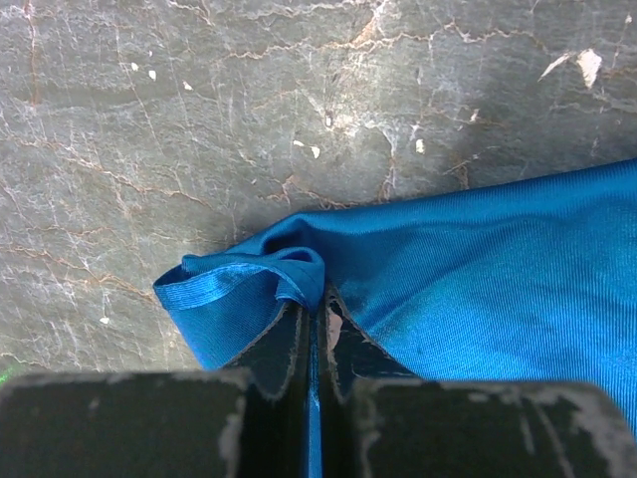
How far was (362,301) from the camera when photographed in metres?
0.142

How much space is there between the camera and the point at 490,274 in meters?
0.122

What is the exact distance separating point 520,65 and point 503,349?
0.080 meters

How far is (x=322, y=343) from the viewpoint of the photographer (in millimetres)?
96

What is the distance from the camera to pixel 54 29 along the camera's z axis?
0.147 metres

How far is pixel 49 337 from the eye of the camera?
0.805ft

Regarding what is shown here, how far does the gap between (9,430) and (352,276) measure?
11.4 centimetres

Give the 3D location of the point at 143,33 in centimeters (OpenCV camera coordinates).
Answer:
(-5.5, -6.5, 13.5)

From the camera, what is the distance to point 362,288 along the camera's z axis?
140 mm

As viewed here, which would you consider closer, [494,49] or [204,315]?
[494,49]

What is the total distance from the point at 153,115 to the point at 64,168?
5.8 centimetres

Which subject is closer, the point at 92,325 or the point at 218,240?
the point at 218,240

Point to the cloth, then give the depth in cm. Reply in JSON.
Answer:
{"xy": [241, 284], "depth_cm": 14.0}

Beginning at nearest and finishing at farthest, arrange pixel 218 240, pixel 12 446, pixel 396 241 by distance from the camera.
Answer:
pixel 12 446
pixel 396 241
pixel 218 240

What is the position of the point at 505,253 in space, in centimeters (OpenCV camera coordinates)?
(5.2, 0.4, 11.8)

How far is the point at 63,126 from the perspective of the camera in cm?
16.7

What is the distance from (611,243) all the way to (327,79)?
0.280ft

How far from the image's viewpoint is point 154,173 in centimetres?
16.0
